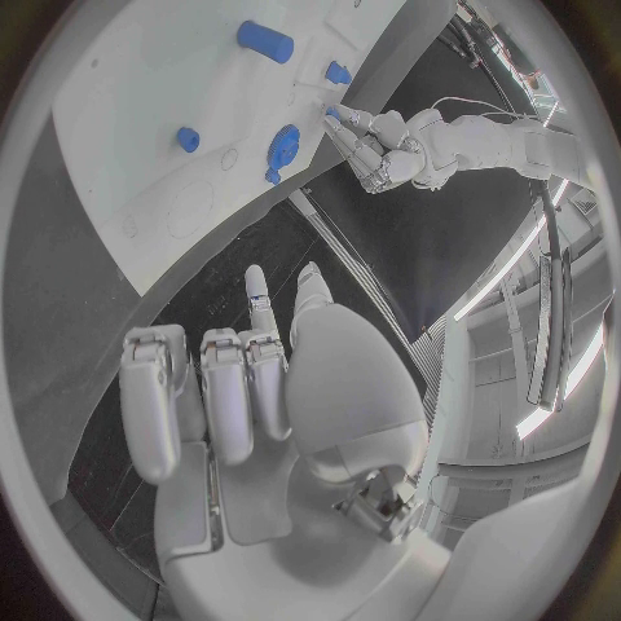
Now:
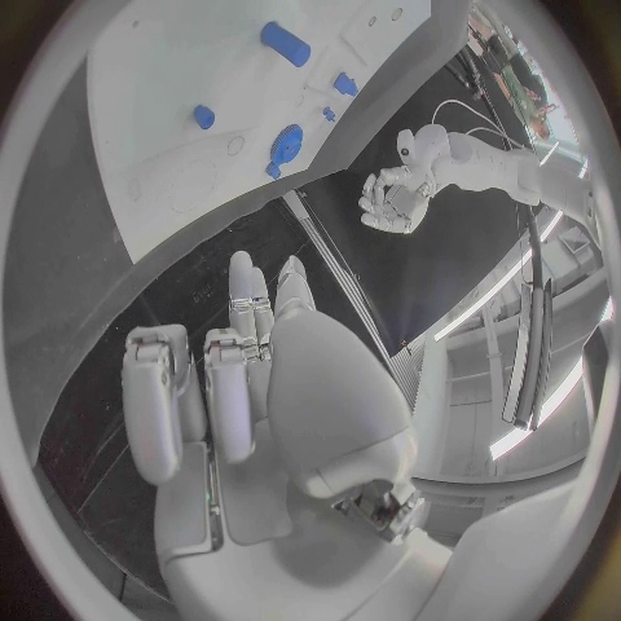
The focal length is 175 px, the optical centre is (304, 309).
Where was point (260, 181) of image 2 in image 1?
[261, 189]
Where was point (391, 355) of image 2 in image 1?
[411, 341]
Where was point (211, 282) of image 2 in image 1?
[225, 293]
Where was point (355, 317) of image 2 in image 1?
[372, 307]
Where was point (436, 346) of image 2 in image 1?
[457, 326]
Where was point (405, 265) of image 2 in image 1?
[419, 249]
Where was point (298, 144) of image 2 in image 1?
[295, 144]
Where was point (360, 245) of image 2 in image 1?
[371, 234]
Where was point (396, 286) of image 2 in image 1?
[411, 271]
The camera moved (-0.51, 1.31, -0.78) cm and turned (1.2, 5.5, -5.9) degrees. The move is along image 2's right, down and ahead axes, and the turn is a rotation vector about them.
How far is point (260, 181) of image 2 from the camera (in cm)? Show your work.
Same point in image 1: (261, 189)
Lens distortion: too large to triangulate
Depth: about 27.8 cm
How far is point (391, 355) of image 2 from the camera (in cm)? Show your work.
Same point in image 1: (411, 341)
Lens distortion: too large to triangulate
Depth: about 124.0 cm
